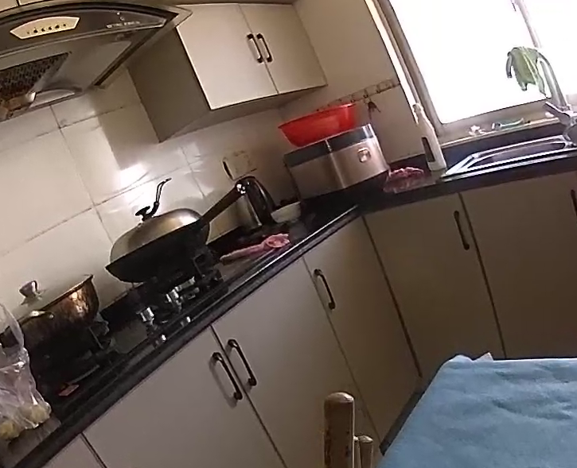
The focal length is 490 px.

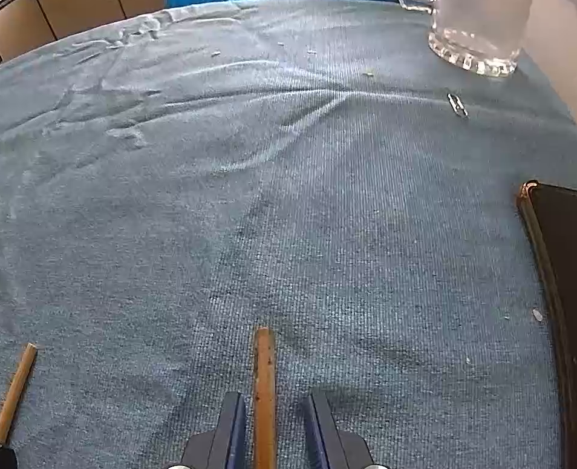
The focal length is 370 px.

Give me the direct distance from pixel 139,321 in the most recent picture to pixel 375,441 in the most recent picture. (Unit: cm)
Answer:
about 10.5 centimeters
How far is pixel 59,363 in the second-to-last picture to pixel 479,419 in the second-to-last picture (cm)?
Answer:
about 91.8 centimeters
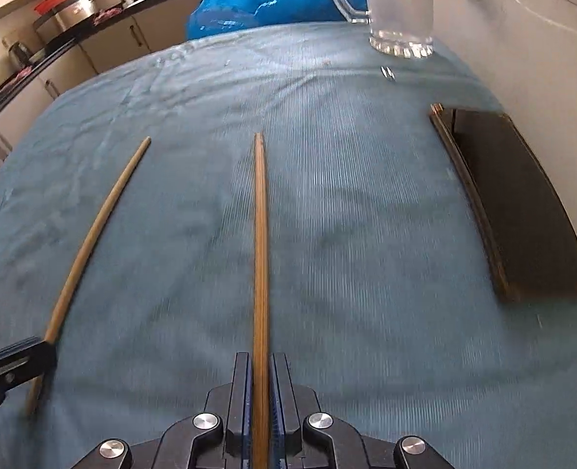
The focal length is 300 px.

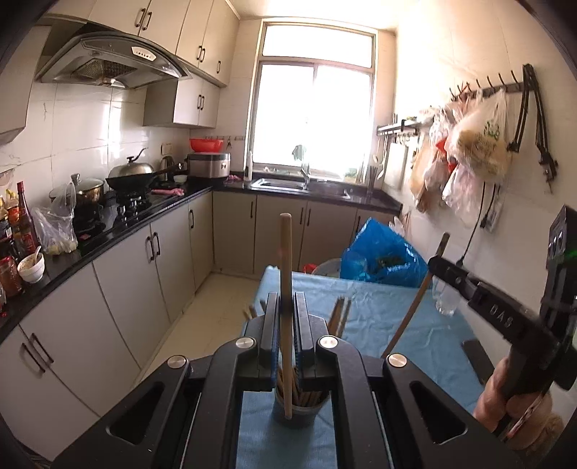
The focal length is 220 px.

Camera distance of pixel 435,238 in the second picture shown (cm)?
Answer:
about 15.9 centimeters
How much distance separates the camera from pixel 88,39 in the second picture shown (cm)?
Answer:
about 35.1 centimeters
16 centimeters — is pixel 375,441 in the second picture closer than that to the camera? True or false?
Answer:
true
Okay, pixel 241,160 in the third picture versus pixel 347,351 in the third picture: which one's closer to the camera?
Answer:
pixel 347,351 in the third picture
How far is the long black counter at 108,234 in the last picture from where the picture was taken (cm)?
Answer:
about 68.4 centimeters
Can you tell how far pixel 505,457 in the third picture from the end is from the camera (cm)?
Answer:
about 10.2 centimeters
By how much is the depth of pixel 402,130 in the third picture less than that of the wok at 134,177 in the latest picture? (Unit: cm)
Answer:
72.3 centimeters
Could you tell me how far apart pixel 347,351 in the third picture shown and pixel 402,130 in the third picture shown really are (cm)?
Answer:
about 16.3 centimeters
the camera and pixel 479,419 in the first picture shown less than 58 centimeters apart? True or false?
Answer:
true
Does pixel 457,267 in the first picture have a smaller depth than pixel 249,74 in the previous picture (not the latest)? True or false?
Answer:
false
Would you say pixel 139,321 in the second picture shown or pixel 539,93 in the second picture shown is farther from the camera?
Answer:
pixel 539,93 in the second picture shown
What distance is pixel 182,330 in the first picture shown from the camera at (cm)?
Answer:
about 101.5 centimeters
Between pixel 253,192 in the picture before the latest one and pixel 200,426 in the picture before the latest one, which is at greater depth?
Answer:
pixel 253,192 in the picture before the latest one
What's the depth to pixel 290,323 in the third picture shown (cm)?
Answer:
about 13.4 centimeters
